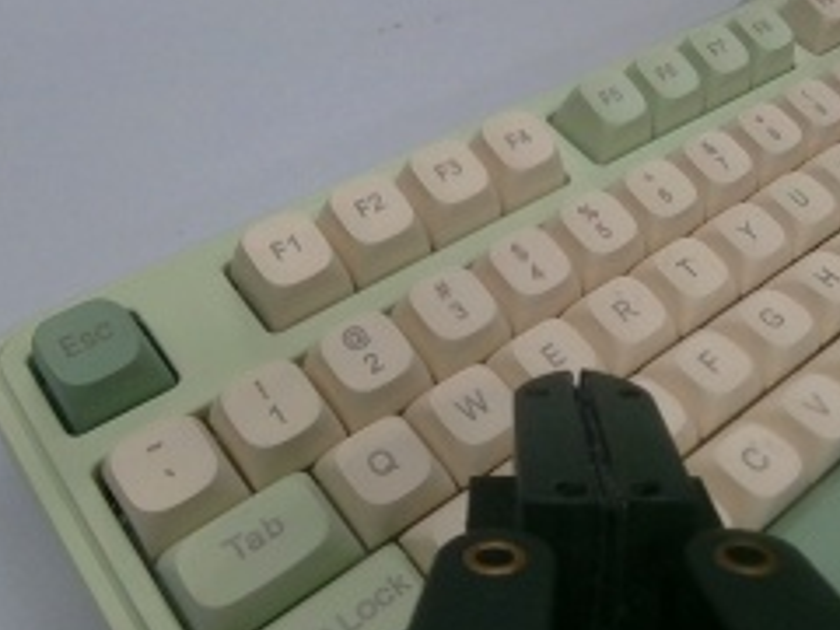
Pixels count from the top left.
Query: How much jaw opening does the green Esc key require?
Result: Just about 18 mm.
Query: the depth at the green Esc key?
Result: Depth: 126 mm.
